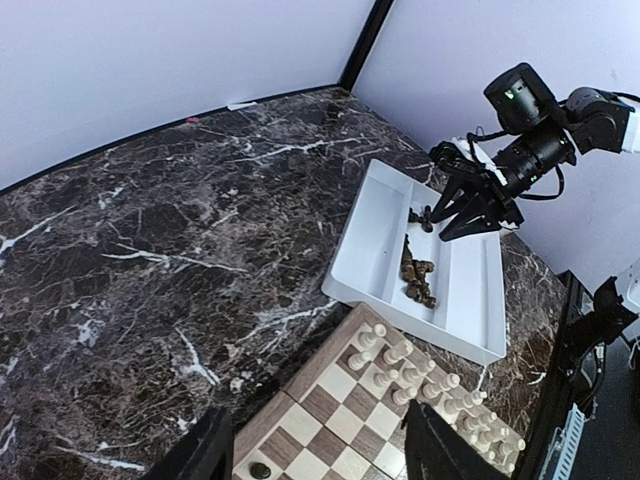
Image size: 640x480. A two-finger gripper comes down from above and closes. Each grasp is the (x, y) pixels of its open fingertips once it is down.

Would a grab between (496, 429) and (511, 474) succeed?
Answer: No

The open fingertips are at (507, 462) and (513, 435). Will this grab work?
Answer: Yes

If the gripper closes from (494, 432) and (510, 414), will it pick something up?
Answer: No

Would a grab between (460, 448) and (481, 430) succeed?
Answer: No

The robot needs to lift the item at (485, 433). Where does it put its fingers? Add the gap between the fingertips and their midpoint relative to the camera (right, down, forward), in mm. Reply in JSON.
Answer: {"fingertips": [[475, 431], [503, 441]], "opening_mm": 49, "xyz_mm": [204, 223, 311]}

